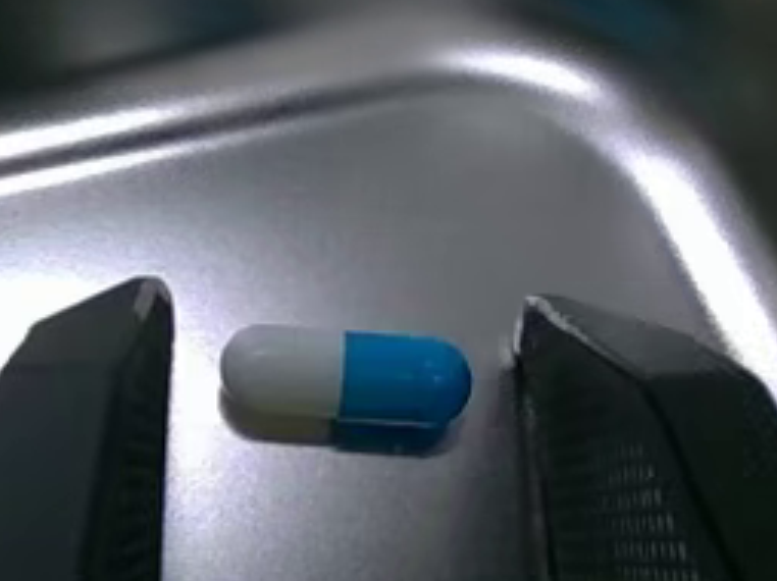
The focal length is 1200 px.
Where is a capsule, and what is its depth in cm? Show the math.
Pixel: (353, 377)
Endpoints: (221, 368), (468, 386)
Size in pixels = sqrt((468 - 221)**2 + (386 - 368)**2) = 248 px
True size ~ 2.1 cm
Distance = focal length * true size / size in pixels = 1200 * 2.1 / 248 = 10.2 cm
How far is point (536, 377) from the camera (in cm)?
9.8
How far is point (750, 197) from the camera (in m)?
0.109
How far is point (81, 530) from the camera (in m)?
0.065
